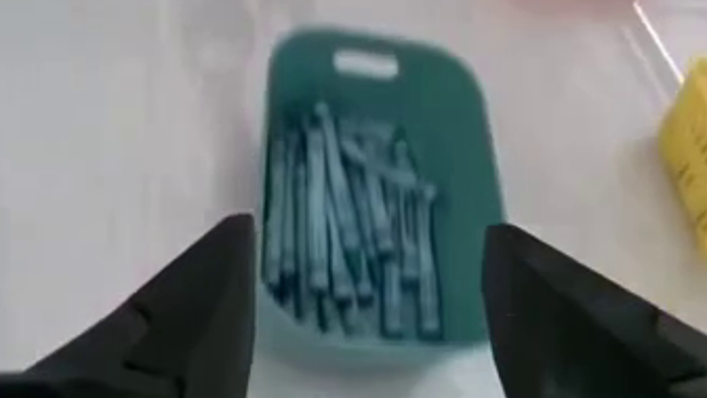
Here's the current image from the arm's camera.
forward distance from fingertips along the approach axis to the rounded teal basket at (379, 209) = 20.7 cm
left/right shift for the rounded teal basket = right 2.2 cm
